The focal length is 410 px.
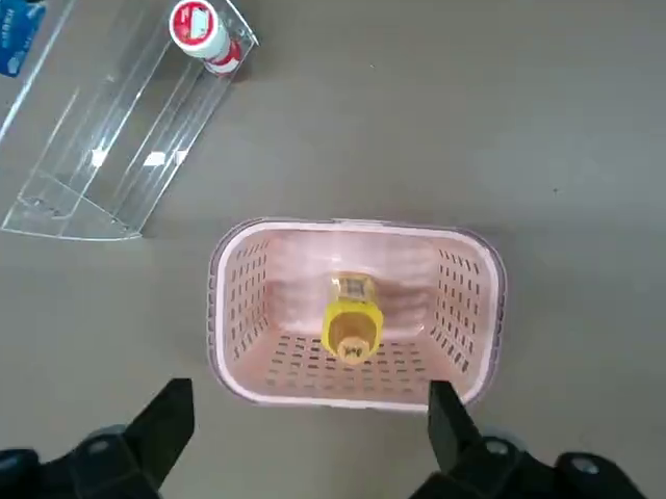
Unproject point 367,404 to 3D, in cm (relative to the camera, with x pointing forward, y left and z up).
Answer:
(43.2, -3.5, -16.1)

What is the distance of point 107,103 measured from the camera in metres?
0.55

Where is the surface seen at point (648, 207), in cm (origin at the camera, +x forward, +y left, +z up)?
(55.8, -43.8, 6.7)

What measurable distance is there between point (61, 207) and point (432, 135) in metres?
0.48

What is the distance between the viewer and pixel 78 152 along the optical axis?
55.6 cm

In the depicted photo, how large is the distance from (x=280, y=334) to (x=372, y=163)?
0.27 metres

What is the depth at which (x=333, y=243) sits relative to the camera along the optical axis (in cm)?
56.9

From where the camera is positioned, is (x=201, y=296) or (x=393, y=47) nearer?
(x=393, y=47)

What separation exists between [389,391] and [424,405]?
0.04 meters

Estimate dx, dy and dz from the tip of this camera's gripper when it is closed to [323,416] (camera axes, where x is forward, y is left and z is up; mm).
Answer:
(460, 10, -196)

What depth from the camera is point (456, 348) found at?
48.1 centimetres

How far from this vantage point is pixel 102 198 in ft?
1.86

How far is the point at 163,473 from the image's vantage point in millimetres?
119

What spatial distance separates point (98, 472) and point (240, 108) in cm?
53.1

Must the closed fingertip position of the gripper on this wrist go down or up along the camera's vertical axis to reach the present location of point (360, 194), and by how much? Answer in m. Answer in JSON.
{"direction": "up", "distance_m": 0.135}

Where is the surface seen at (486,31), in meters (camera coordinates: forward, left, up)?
(0.528, -0.200, 0.296)

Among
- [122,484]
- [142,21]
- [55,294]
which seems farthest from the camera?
[55,294]

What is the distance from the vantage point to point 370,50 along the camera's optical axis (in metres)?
0.54

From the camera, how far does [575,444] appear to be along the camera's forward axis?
614 millimetres

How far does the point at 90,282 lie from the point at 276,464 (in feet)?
1.30

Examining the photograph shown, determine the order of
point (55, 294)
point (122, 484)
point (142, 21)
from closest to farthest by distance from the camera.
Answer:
point (122, 484), point (142, 21), point (55, 294)

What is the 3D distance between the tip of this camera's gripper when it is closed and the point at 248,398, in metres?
0.30

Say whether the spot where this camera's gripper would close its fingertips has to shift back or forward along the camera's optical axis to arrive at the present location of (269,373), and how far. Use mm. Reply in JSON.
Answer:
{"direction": "forward", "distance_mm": 316}

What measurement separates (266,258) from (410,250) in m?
0.20

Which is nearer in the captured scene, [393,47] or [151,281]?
[393,47]

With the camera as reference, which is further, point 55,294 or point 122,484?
point 55,294

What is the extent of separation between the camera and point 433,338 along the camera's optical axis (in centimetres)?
55.1
